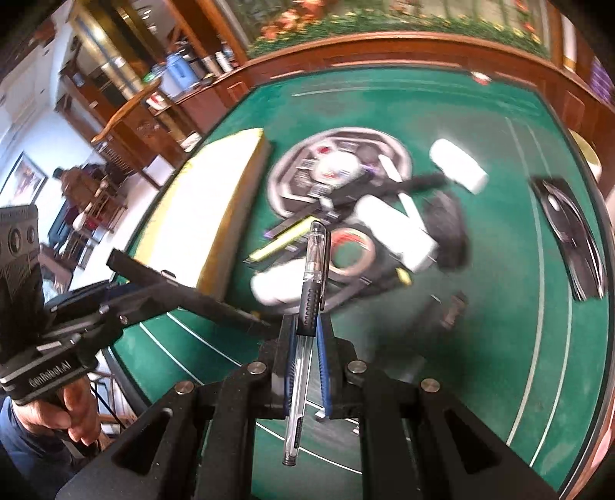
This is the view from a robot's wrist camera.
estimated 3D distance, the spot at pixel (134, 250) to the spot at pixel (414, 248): 19.7 inches
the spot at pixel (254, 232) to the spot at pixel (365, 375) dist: 9.8 inches
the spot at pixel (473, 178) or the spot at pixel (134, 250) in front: the spot at pixel (473, 178)
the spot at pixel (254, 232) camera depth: 11.6 inches
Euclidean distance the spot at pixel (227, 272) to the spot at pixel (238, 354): 3.7 inches
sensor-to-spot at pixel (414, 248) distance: 7.1 inches
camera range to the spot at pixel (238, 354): 8.8 inches
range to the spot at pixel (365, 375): 2.9 inches
